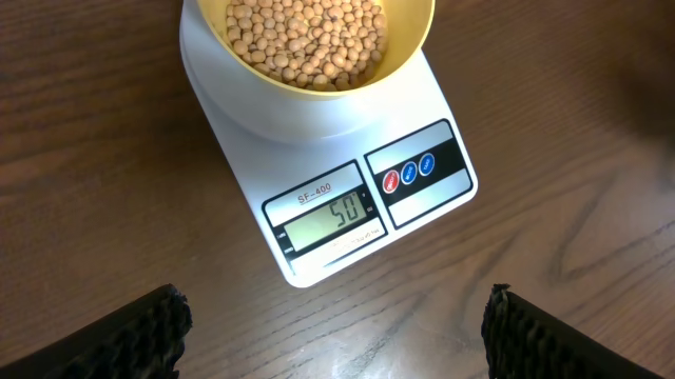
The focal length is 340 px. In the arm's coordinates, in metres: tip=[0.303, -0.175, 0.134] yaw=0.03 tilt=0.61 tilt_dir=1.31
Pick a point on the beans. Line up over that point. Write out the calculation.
Beans: pixel (306, 38)
Where the gripper would land: (299, 267)
Offset right in the picture ~ -0.002 m
Offset up in the picture ~ 0.133 m
Picture right, in the arm's axes = (cos(yaw), sin(yaw)) = (cos(0.03), sin(0.03)) = (1.000, 0.030)
Picture up, in the arm's axes = (-sin(yaw), cos(yaw)) = (-0.030, 1.000)
Move = offset right * picture right + offset up * picture up = -0.002 * (1.000, 0.030) + 0.133 * (-0.030, 1.000) = (-0.006, 0.133) m
New position = tip + move = (0.303, -0.175) + (-0.006, 0.133) = (0.297, -0.042) m
Distance to move = sqrt((-0.006)**2 + 0.133**2) = 0.133 m
Lined up already (within 0.02 m)? 0.133 >= 0.02, so no
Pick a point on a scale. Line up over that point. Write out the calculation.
Scale: pixel (315, 158)
Where the gripper would land: (299, 267)
Offset right in the picture ~ 0.008 m
Offset up in the picture ~ 0.069 m
Picture right, in the arm's axes = (cos(yaw), sin(yaw)) = (cos(0.03), sin(0.03)) = (1.000, 0.030)
Picture up, in the arm's axes = (-sin(yaw), cos(yaw)) = (-0.030, 1.000)
Move = offset right * picture right + offset up * picture up = 0.008 * (1.000, 0.030) + 0.069 * (-0.030, 1.000) = (0.006, 0.069) m
New position = tip + move = (0.303, -0.175) + (0.006, 0.069) = (0.309, -0.106) m
Distance to move = sqrt(0.006**2 + 0.069**2) = 0.069 m
Lined up already (within 0.02 m)? 0.069 >= 0.02, so no
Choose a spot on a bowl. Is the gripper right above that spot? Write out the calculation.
Bowl: pixel (415, 42)
Where the gripper would land: (299, 267)
Offset right in the picture ~ 0.053 m
Offset up in the picture ~ 0.121 m
Picture right, in the arm's axes = (cos(yaw), sin(yaw)) = (cos(0.03), sin(0.03)) = (1.000, 0.030)
Picture up, in the arm's axes = (-sin(yaw), cos(yaw)) = (-0.030, 1.000)
Move = offset right * picture right + offset up * picture up = 0.053 * (1.000, 0.030) + 0.121 * (-0.030, 1.000) = (0.049, 0.123) m
New position = tip + move = (0.303, -0.175) + (0.049, 0.123) = (0.352, -0.052) m
Distance to move = sqrt(0.049**2 + 0.123**2) = 0.132 m
Lined up (within 0.02 m)? 0.132 >= 0.02, so no
